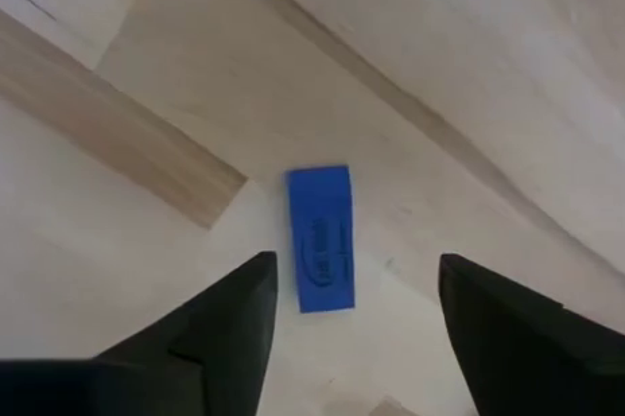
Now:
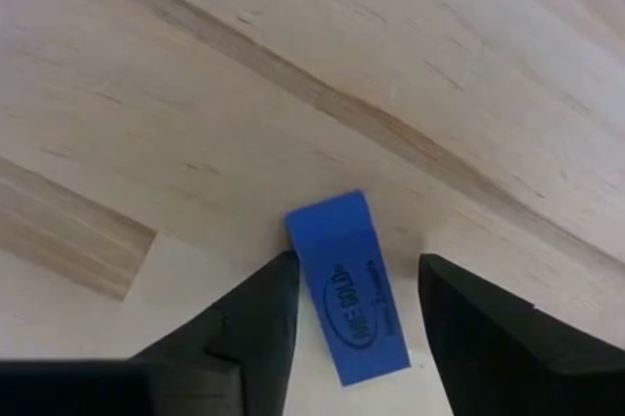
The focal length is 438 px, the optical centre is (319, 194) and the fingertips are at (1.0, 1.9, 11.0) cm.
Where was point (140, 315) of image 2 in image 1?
[220, 244]
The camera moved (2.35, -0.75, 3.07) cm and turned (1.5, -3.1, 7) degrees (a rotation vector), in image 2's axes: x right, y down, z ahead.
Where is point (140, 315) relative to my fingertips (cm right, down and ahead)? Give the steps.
Same point in image 1: (220, 244)
Lens distortion: small
With the camera's turn undone = (220, 244) rotated by (-1.5, 3.1, -7) degrees = (252, 265)
Parallax in x = 252 - 140 = 112 px
Pixels from centre = 252 - 319 = -67 px
Depth = (focal length · move right - pixels from centre · move ahead) / parallax = (438 · 2.35 - (-67) · 3.07) / 112 = (1029.3 - (-205.69)) / 112 = 1234.99 / 112 = 11.0 cm
Right of the camera = (x - centre x) · depth / focal length = (140 - 319) · 11.0 / 438 = -4.5 cm
Down from the camera = (y - centre y) · depth / focal length = (315 - 194) · 11.0 / 438 = 3.0 cm
From the fingertips = (right, down, depth) - fingertips = (-4.5, 3.0, 11.0) - (1.0, 1.9, 11.0) = (-5.5, 1.1, 0.0) cm
If I closed now, would that point be between the fingertips? no
